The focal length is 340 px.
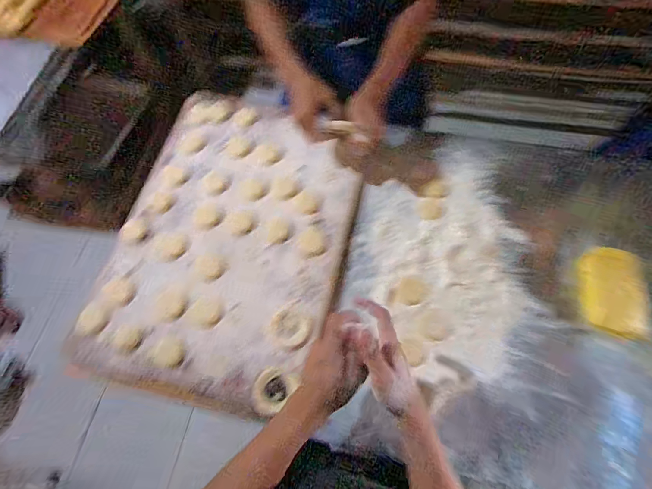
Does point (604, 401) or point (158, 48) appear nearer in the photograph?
point (604, 401)

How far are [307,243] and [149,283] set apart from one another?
0.975 ft

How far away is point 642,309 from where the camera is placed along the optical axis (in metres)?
0.558

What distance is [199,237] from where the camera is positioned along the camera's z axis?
64.8cm

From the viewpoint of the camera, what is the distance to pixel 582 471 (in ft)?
1.612

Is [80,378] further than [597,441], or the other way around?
[80,378]

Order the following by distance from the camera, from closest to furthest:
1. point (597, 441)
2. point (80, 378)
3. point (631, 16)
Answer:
1. point (597, 441)
2. point (80, 378)
3. point (631, 16)

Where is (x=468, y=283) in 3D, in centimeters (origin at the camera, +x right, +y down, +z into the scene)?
(25.6, 6.9, 60.6)

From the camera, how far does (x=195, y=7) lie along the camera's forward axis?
72.1cm

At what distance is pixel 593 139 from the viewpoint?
68.9 cm

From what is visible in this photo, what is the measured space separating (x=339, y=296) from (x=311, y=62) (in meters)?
0.494

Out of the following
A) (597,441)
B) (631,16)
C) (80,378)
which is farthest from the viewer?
(631,16)

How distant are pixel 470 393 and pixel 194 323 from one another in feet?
1.557

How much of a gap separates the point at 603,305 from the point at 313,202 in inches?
20.92

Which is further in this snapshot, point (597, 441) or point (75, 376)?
point (75, 376)

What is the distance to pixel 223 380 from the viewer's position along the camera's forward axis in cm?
54.7

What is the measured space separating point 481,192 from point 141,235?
0.678 metres

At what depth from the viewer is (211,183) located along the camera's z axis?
0.698 metres

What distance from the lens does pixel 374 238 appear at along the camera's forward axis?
65.1 cm

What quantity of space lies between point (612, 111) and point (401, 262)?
1.706ft

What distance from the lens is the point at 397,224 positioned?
2.166 feet

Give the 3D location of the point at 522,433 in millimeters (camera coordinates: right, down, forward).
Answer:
(306, 293, 523)

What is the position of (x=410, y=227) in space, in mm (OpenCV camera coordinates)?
(164, -32, 655)
